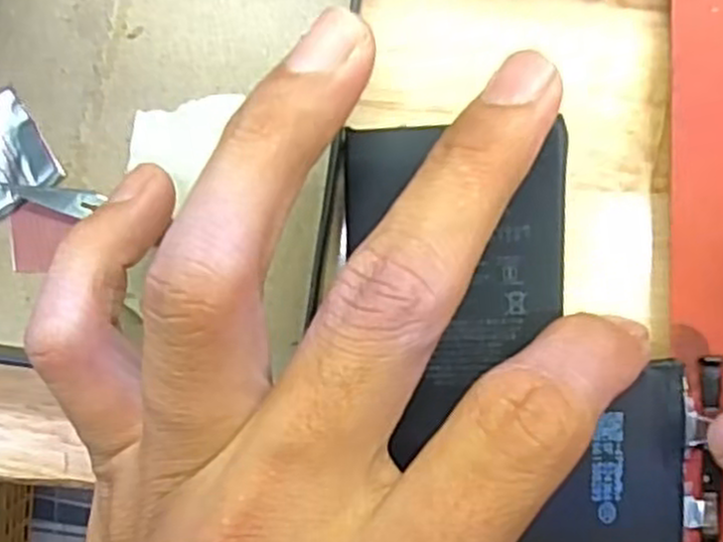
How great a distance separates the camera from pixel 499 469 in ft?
0.376

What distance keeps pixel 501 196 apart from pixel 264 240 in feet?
0.135

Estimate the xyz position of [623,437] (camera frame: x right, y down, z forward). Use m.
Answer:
(0.051, 0.033, 0.153)

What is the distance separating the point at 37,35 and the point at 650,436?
5.94 inches

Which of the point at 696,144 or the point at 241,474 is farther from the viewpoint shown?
the point at 696,144

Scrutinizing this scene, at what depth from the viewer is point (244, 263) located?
0.389ft

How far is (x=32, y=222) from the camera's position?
0.169m

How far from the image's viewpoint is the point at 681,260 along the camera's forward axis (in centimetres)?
15.5

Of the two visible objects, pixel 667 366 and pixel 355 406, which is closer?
pixel 355 406

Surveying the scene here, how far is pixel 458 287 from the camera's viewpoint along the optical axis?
128mm

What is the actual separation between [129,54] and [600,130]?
0.323ft

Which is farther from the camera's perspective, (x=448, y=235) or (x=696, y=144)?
(x=696, y=144)

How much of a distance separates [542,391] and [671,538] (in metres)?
0.058

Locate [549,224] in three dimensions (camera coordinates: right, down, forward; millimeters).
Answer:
(37, -8, 156)

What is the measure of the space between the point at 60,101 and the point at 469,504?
11.9 centimetres

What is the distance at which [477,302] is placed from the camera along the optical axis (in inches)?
6.19

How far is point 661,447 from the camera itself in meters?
0.153

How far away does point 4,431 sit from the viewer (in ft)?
0.562

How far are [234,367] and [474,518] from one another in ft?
0.144

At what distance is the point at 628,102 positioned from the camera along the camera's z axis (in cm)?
16.1

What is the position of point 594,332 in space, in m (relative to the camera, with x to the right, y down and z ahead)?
(0.040, 0.011, 0.136)
